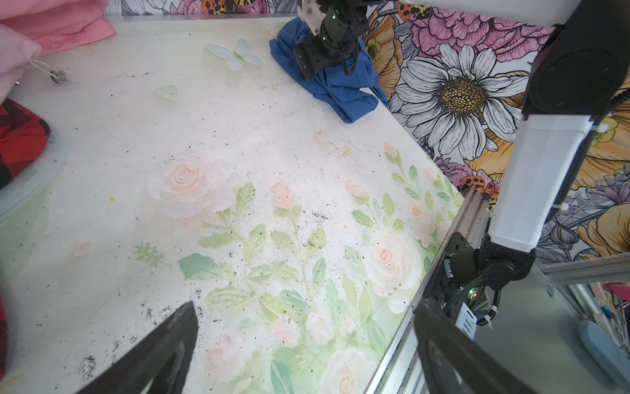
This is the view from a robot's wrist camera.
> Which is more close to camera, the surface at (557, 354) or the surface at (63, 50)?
the surface at (63, 50)
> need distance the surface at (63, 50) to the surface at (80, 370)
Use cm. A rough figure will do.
42 cm
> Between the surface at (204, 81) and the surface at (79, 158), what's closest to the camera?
the surface at (79, 158)
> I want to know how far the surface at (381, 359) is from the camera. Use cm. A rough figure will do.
33 cm
